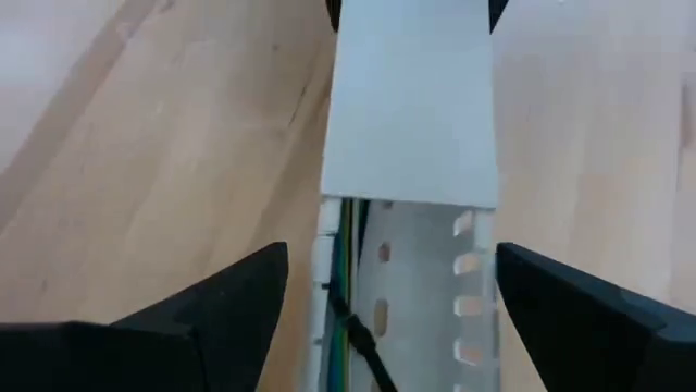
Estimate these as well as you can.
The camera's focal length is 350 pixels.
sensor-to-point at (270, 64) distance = 16.6 cm
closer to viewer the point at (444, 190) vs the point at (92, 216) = The point at (444, 190)
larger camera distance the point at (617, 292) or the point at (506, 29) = The point at (506, 29)
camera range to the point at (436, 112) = 10.5 cm
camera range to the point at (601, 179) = 15.7 cm
